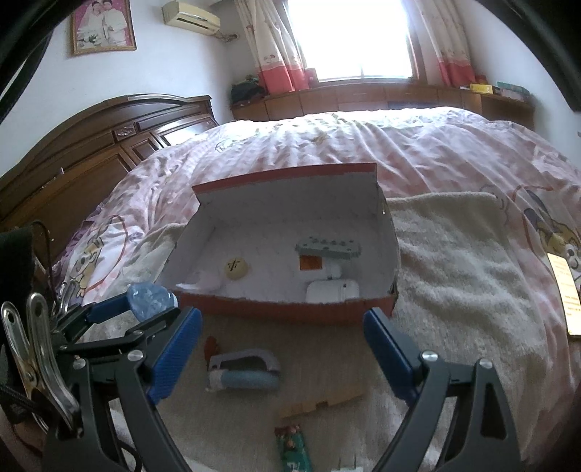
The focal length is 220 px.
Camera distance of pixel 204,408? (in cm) around 17.6 cm
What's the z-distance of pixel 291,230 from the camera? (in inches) around 12.7 in
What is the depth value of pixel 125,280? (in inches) around 13.1 in
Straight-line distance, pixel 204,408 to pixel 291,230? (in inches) around 10.2 in
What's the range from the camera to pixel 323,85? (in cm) around 199.7 cm
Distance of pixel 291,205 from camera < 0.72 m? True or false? true
